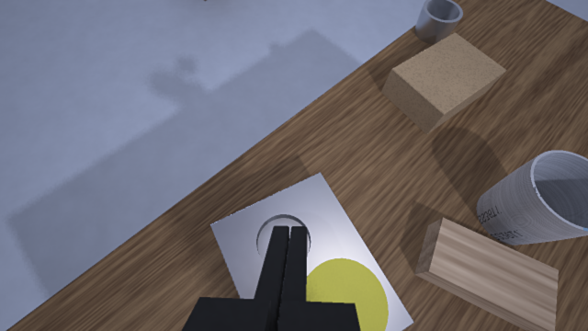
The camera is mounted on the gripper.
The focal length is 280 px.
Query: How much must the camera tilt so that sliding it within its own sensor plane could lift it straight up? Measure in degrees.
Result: 63
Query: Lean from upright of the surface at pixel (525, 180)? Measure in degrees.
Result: 1
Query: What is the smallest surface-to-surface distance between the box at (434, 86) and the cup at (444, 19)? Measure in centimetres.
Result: 2
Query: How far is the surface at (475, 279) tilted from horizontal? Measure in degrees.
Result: 0
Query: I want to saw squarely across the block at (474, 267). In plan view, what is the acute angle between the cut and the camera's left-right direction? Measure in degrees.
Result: 68
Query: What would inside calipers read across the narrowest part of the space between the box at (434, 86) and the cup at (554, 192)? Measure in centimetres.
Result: 7
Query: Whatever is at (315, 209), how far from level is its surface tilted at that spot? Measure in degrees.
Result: 0
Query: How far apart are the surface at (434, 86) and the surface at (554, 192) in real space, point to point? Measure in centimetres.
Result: 13
